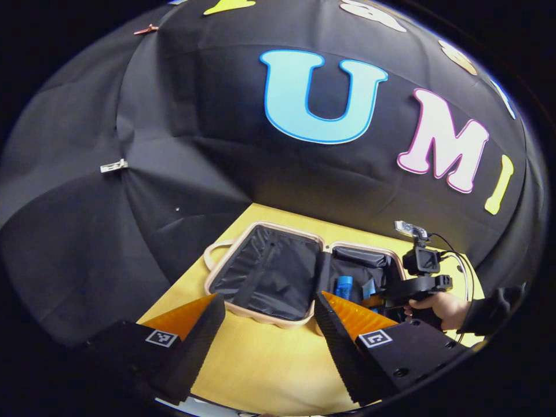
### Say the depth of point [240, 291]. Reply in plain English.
In camera coordinates, point [240, 291] has a depth of 35.5 cm.

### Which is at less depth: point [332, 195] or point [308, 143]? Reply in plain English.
Between point [308, 143] and point [332, 195], the nearer to the camera turns out to be point [308, 143].

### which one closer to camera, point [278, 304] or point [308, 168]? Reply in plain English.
Of the two, point [278, 304] and point [308, 168], the one nearest the camera is point [278, 304].

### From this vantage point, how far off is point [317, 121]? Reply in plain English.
Along the camera's viewing axis, point [317, 121] is 43.4 cm out.

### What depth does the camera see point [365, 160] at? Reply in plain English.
Point [365, 160] lies at roughly 47.9 cm from the camera.

